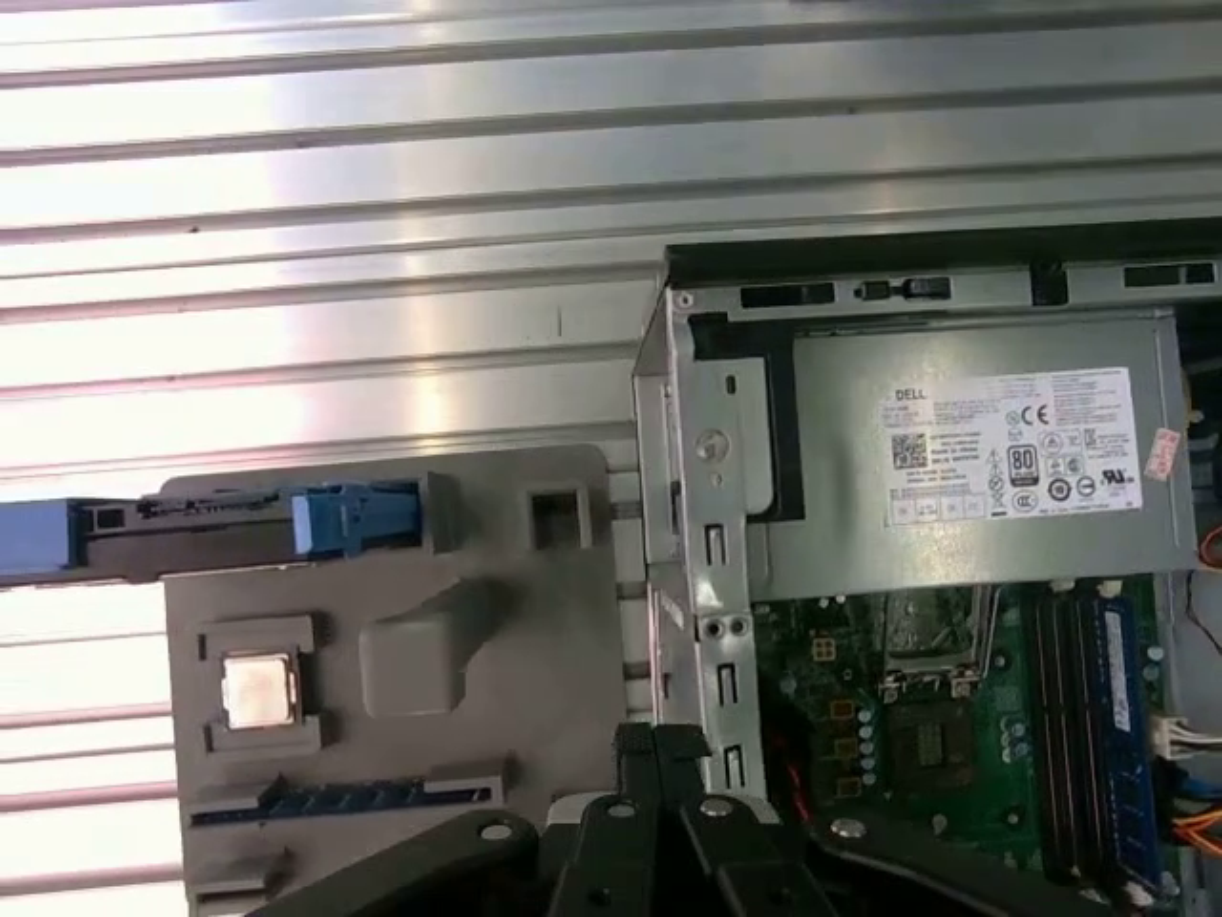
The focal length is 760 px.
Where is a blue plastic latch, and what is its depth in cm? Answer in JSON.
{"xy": [41, 543], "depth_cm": 21.4}
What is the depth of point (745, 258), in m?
0.209
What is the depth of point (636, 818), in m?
0.112
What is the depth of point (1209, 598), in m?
0.369
